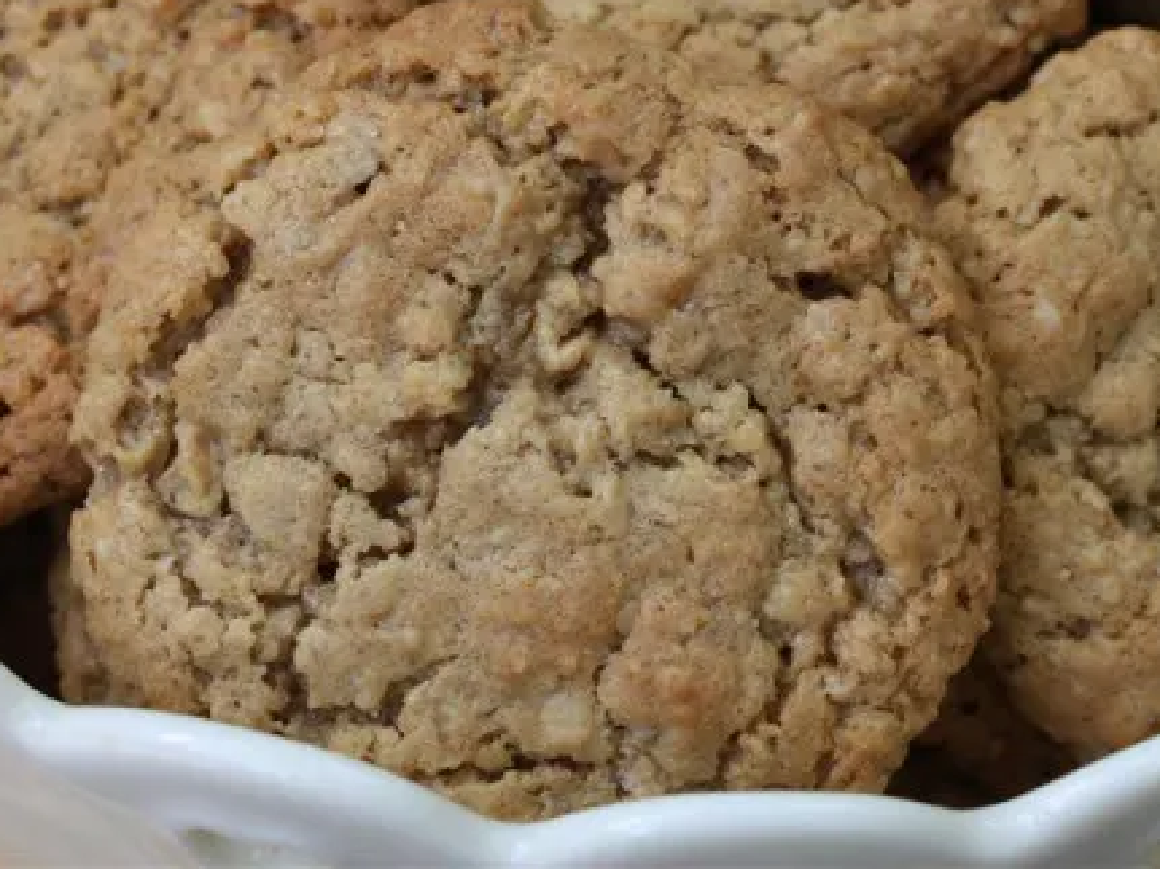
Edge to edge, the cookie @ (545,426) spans 7.2 cm.
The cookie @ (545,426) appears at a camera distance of 24.5 cm.
